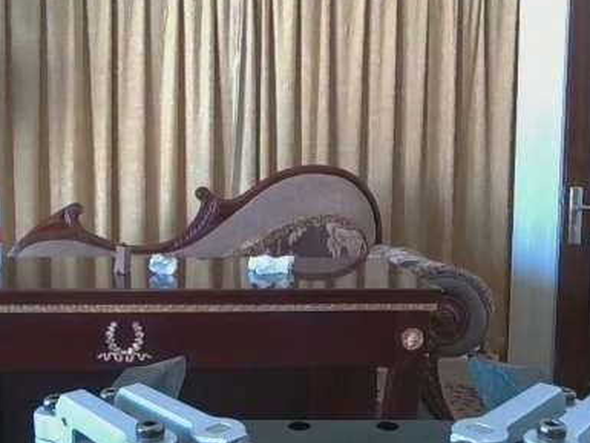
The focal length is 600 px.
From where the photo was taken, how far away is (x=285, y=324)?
1116mm

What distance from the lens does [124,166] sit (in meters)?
3.127

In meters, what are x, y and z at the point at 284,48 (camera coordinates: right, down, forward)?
(-0.056, -0.923, 3.214)

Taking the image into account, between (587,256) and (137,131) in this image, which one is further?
(137,131)

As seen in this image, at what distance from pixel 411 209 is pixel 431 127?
46.6cm

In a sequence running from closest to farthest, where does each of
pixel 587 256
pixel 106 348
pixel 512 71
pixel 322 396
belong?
pixel 106 348
pixel 322 396
pixel 587 256
pixel 512 71

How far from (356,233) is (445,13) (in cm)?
155.6

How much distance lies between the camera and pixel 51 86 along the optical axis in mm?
3072

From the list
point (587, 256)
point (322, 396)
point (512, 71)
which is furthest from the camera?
point (512, 71)

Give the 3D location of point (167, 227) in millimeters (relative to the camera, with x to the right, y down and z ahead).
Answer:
(-671, 33, 3184)

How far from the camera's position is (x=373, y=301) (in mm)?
1128

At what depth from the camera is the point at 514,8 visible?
10.972 ft

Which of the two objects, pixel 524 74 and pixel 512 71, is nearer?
pixel 524 74

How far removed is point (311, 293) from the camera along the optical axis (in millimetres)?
1132

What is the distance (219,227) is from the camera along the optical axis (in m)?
2.678

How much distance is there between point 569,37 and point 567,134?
1.289 feet

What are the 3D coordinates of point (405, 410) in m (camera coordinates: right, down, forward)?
(0.212, 0.362, 1.143)

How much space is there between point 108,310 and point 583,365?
2.114m

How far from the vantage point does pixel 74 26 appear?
3067mm

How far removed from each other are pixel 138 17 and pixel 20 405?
2208 mm

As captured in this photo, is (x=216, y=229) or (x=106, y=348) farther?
(x=216, y=229)

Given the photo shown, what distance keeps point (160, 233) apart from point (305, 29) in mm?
1336

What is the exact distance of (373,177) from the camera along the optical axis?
3302mm
